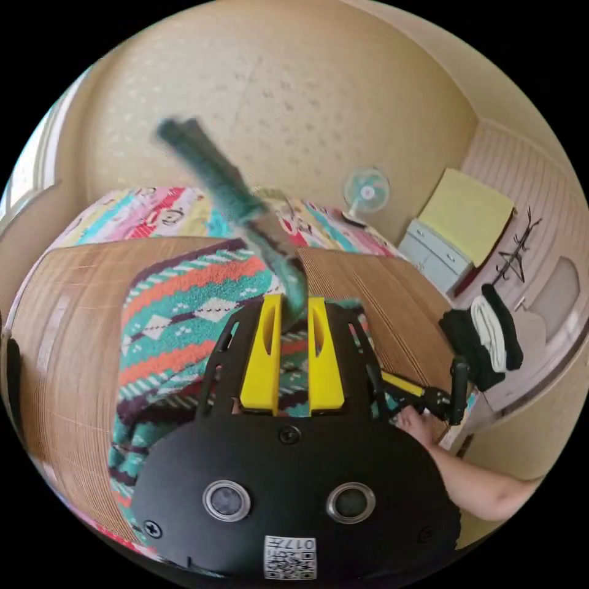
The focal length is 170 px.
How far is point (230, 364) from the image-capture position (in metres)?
0.075

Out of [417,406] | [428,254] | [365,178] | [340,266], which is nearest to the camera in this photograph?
[417,406]

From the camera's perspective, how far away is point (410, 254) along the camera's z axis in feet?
6.685

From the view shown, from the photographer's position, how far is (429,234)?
1.740m

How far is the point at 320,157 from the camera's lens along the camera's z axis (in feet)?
3.814

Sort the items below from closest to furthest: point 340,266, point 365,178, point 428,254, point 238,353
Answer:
point 238,353
point 340,266
point 365,178
point 428,254

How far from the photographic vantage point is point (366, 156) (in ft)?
3.954

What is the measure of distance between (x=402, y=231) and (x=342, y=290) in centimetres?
210.2

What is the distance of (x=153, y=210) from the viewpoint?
682mm

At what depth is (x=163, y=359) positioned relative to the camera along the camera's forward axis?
0.254m

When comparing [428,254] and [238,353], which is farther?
[428,254]

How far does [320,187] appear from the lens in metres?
1.371

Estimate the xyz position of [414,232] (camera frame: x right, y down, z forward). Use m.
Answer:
(1.588, -0.907, 1.930)

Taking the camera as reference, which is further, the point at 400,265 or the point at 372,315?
the point at 400,265

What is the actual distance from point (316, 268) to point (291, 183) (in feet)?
3.466

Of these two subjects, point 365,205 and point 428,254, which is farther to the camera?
point 428,254

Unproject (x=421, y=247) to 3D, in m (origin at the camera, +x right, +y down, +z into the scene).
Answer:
(1.638, -0.688, 1.874)

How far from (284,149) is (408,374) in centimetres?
158.4

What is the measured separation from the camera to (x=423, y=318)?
0.657 m

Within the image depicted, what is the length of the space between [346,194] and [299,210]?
455 mm

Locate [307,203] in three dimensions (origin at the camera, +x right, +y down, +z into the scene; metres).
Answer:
(0.100, -0.878, 1.440)

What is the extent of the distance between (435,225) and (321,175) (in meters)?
1.649

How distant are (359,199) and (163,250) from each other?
1.414m
